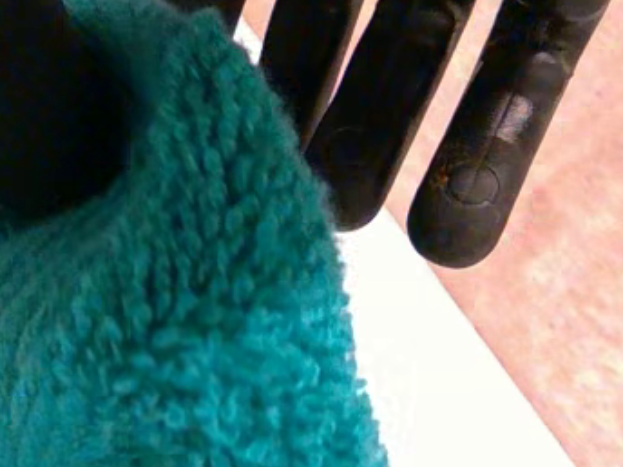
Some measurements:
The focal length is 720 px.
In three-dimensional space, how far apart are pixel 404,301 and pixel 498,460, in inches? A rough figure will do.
It's about 5 inches.
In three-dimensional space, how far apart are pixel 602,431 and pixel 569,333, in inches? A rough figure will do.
It's about 3 inches.
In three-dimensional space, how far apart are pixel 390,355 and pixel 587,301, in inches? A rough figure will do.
It's about 9 inches.
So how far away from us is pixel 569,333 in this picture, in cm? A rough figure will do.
62 centimeters from the camera.
